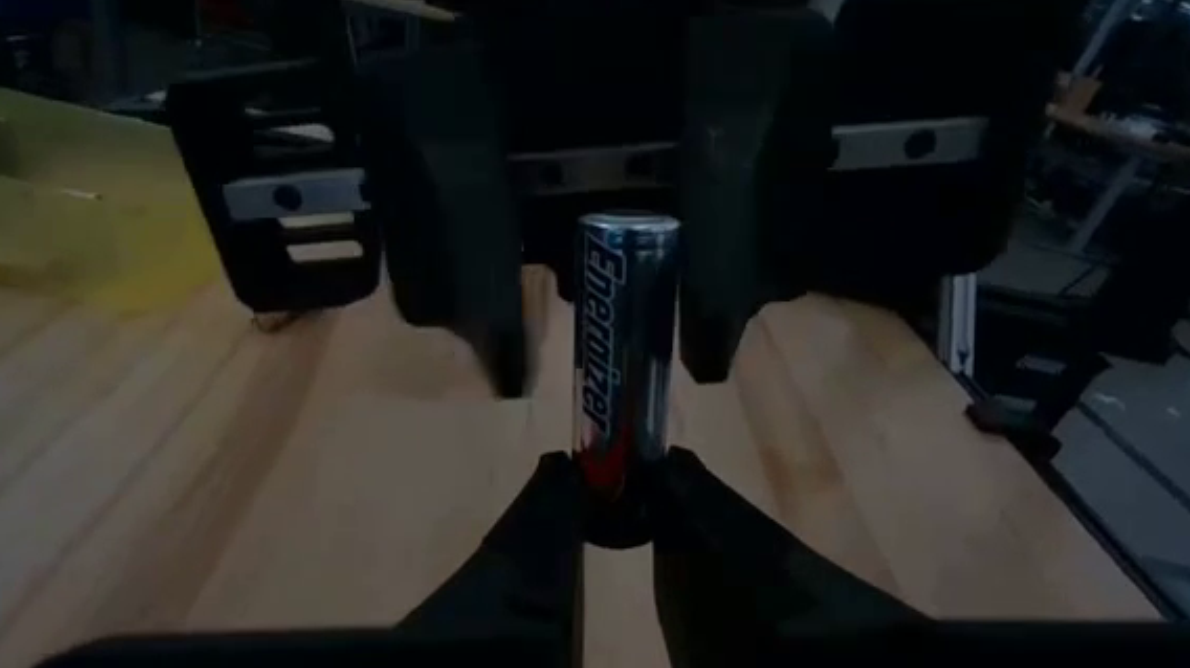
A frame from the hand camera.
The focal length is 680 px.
Measure the silvery Energizer battery at [627, 269] for me, longest side. Measure in inches.
1.5
Depth reading at the silvery Energizer battery at [627, 269], in inches?
3.6
What would you say the width of the silvery Energizer battery at [627, 269] is, in inches?
0.5
